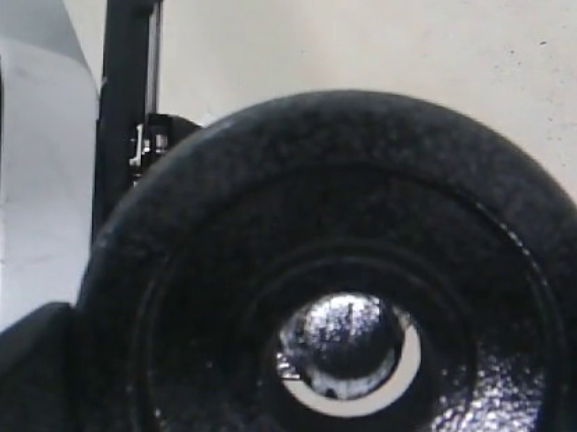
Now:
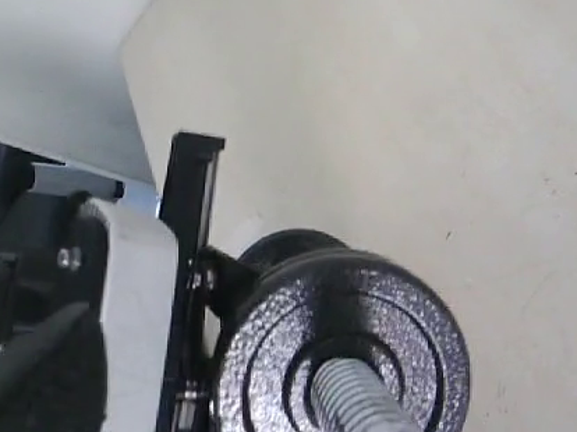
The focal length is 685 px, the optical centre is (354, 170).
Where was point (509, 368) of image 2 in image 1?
hidden
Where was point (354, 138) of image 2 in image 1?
[309, 26]
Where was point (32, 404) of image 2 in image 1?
on the gripper
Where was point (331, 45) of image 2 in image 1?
out of view
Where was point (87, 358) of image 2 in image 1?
on the gripper
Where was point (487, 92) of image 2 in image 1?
out of view
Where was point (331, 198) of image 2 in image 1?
[286, 90]
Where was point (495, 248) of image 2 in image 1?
hidden
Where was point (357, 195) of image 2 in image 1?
[314, 85]
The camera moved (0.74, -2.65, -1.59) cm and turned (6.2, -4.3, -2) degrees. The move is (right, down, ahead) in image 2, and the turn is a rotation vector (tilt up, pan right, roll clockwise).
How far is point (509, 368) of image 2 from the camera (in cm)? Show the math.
Same point in image 1: hidden, so can't triangulate
Depth ≈ 38.2 cm
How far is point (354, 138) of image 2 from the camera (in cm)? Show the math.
Same point in image 1: (309, 26)
Lens distortion: small
Corrected for the turn = (309, 26) rotated by (-6.2, 4.3, 2) degrees = (365, 102)
Shift in y = 102 - 138 = -36 px
Pixels from centre = 102 - 170 = -68 px
Depth = (focal length * move down - pixels from centre * move ahead) / shift = (685 * (-2.65) - (-68) * (-1.59)) / (-36) = (-1815.25 - 108.12) / (-36) = -1923.37 / (-36) = 53.4 cm
